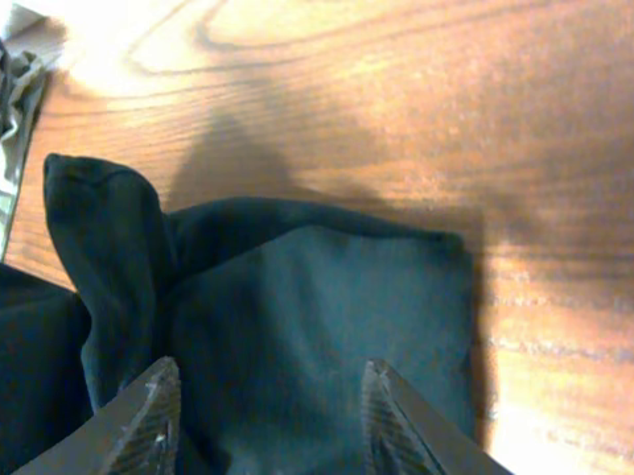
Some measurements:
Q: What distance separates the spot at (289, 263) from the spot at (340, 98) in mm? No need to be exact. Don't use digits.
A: Ninety-seven millimetres
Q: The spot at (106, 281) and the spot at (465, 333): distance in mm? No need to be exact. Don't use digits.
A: One hundred fifty-five millimetres
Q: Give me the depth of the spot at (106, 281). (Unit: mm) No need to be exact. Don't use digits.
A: One hundred eighty-six millimetres
